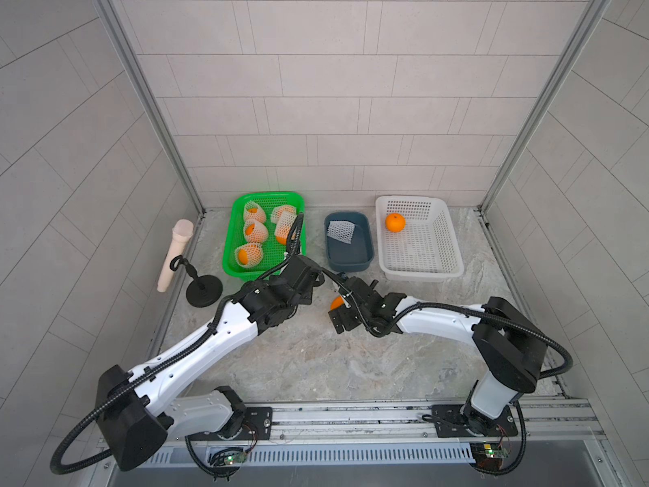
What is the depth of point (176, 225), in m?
0.762
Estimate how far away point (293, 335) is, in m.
0.888
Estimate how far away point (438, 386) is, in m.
0.803
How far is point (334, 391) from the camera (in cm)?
79.6
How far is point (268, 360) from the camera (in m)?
0.842
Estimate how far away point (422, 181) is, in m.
1.175
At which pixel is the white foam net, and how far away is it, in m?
(342, 230), 1.088 m
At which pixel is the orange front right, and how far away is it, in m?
(395, 222), 1.122 m
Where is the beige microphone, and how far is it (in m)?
(182, 229), 0.763 m
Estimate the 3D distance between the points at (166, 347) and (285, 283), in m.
0.542
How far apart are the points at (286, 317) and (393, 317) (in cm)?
21.7
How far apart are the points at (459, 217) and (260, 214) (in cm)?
78.7
